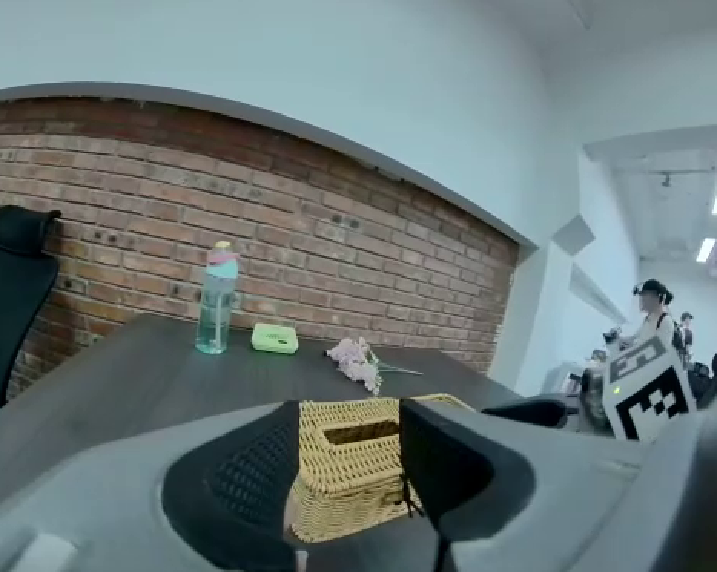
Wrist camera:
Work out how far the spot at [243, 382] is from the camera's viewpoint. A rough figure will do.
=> approximately 435mm
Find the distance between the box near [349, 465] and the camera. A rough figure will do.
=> approximately 186mm
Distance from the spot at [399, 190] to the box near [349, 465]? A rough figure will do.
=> approximately 920mm
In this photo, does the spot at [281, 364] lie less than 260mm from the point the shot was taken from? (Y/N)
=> N
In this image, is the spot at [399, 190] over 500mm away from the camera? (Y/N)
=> Y
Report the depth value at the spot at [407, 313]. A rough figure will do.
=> approximately 986mm
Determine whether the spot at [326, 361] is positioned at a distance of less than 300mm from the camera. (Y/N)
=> N
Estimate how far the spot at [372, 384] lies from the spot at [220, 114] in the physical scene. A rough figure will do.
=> approximately 957mm
